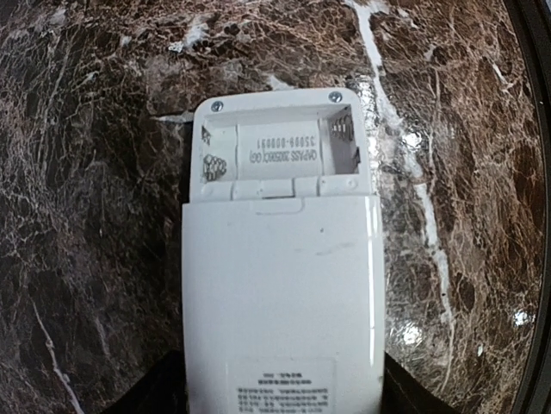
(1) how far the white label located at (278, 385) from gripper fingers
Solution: 0.014 meters
